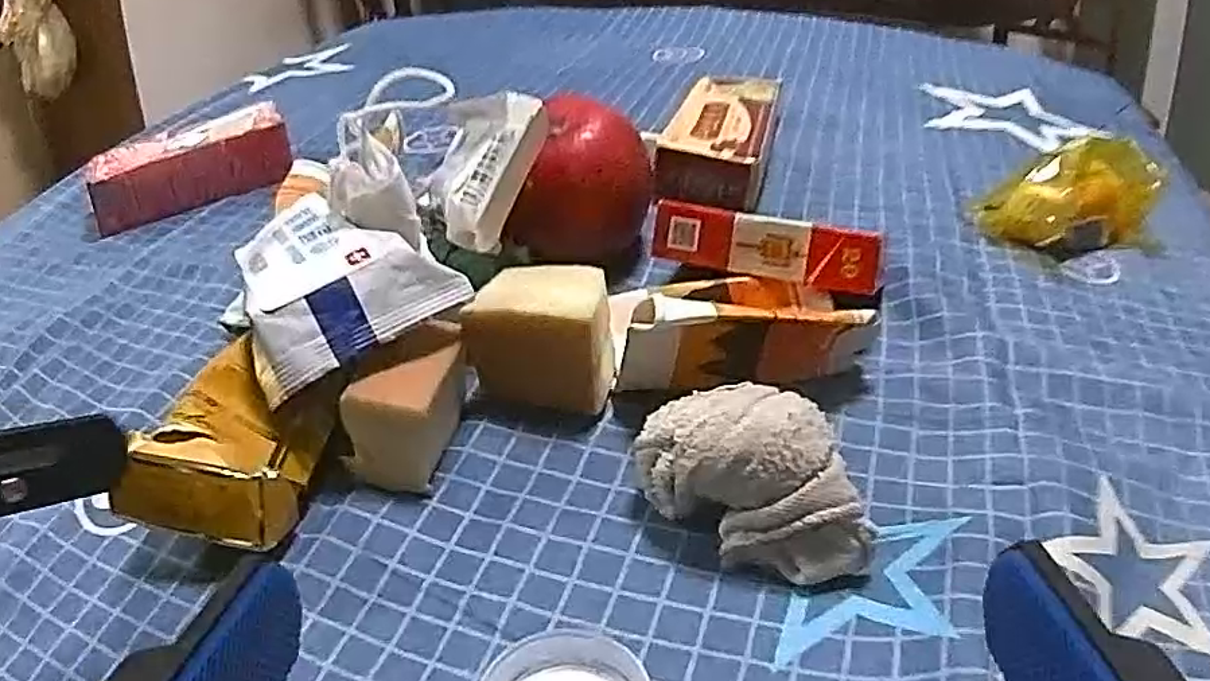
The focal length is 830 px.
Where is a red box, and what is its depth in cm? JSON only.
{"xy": [140, 182], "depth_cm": 40.9}
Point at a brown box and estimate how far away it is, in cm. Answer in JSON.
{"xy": [716, 146], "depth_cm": 40.6}
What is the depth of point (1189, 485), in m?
0.232
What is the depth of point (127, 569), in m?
0.212
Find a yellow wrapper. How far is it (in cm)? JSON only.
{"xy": [1090, 194], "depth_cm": 35.4}
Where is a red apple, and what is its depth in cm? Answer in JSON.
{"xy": [588, 187], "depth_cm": 32.4}
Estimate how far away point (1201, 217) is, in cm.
40.7
